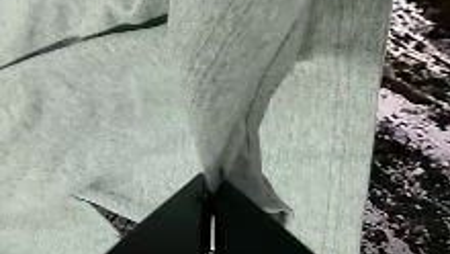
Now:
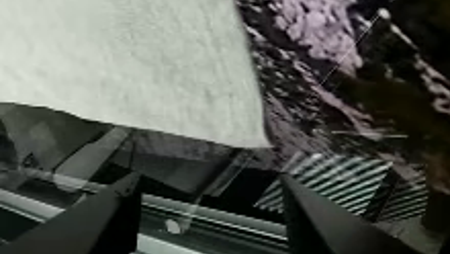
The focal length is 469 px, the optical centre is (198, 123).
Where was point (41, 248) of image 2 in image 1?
on the gripper
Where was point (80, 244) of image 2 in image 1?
on the gripper
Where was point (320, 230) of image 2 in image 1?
on the gripper
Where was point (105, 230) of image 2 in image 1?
on the gripper
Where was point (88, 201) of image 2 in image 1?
on the gripper
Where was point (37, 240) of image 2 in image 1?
on the gripper
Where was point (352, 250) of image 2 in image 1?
on the gripper
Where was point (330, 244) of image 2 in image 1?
on the gripper
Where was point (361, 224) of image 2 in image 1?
on the gripper
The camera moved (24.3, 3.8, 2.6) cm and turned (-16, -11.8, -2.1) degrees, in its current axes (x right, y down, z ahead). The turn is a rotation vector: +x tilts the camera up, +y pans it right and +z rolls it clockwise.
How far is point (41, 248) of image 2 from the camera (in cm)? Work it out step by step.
In image 1: it moves with the camera, so can't triangulate
Depth ~ 10.6 cm
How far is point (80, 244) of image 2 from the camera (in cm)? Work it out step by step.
In image 1: it moves with the camera, so can't triangulate
Depth ~ 11.0 cm
